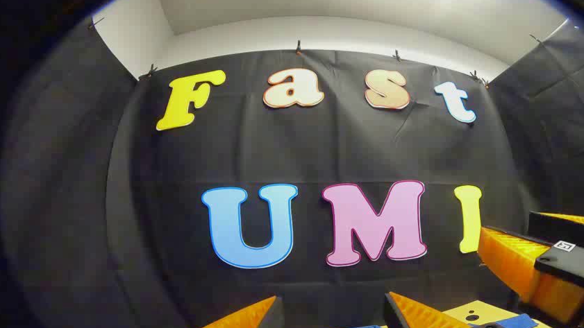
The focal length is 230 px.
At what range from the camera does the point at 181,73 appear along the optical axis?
2.867 feet

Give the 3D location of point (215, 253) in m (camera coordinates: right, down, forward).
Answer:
(-0.273, 0.323, 0.669)

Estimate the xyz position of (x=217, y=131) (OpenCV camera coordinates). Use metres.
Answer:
(-0.275, -0.146, 0.786)

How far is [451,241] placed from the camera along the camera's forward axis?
610 millimetres

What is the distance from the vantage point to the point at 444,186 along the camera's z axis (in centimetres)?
68.0

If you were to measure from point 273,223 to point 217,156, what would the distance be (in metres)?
0.33

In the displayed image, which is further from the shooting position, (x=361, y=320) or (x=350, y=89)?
(x=350, y=89)

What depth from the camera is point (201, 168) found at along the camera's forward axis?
0.75 meters

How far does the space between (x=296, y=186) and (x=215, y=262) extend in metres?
0.41

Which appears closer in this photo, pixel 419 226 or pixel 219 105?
pixel 419 226

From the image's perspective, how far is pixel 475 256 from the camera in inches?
22.67

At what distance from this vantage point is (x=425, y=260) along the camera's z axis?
0.60 metres

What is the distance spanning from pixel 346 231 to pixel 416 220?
250 mm

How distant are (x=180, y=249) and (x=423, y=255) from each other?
882 mm

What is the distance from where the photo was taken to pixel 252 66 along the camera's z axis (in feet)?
2.89

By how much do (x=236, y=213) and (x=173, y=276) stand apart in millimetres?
405

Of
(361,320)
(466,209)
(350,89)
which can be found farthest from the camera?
(350,89)

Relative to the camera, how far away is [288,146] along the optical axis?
76.8cm

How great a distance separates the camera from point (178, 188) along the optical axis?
731 millimetres

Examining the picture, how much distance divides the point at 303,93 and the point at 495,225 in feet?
3.33

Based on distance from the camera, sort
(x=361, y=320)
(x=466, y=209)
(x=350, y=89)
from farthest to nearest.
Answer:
(x=350, y=89), (x=466, y=209), (x=361, y=320)

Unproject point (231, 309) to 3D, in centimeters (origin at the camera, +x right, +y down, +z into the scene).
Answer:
(-25.2, 56.9, 62.2)

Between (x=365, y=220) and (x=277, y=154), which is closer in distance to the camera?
(x=365, y=220)
